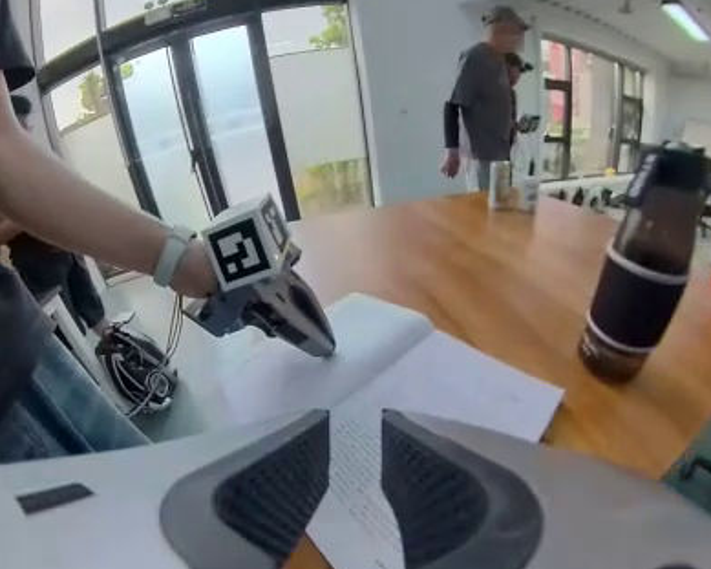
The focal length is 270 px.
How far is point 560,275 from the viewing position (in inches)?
17.96

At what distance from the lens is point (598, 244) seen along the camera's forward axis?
53.9 centimetres

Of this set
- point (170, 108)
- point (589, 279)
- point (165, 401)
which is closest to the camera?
point (589, 279)

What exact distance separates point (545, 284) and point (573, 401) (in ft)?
0.832

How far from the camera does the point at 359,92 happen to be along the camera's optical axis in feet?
8.805

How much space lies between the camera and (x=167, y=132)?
2.378 m

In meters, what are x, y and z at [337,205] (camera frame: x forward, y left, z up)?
(3.284, 0.222, 0.958)

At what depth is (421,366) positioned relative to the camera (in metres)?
0.320

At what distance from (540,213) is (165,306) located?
2751 mm

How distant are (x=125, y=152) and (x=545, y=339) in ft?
12.198

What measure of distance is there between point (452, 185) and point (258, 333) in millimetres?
3304

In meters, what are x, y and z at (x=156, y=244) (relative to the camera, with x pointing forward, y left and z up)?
(0.242, 0.201, 0.040)

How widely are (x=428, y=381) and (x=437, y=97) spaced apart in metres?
3.285

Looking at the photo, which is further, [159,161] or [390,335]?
[159,161]

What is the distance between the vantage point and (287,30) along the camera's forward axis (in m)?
2.205

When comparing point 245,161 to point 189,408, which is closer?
point 189,408

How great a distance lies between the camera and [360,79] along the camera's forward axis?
8.320ft

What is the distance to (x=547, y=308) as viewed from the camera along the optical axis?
38.5cm

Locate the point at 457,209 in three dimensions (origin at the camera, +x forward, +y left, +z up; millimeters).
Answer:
(874, -341, 250)

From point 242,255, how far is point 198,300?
0.394 ft

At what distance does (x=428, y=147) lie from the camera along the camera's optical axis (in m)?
2.889

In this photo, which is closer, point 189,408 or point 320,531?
point 320,531

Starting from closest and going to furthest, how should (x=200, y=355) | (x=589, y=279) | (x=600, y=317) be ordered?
(x=600, y=317), (x=589, y=279), (x=200, y=355)
